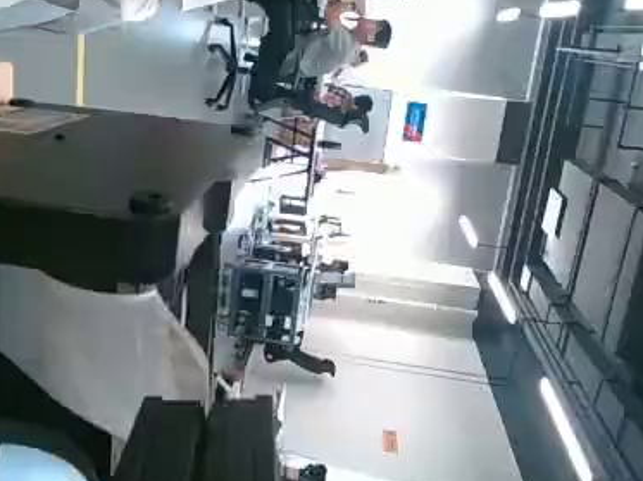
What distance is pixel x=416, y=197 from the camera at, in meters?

6.92

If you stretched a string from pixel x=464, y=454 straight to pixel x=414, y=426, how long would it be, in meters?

0.50

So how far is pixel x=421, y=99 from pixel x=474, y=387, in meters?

2.92

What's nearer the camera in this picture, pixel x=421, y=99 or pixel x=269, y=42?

pixel x=269, y=42

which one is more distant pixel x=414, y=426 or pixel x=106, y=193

pixel x=414, y=426

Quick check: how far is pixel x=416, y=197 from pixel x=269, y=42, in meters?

2.84

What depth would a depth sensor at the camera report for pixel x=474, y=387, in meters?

6.90

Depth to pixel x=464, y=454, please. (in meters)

6.38

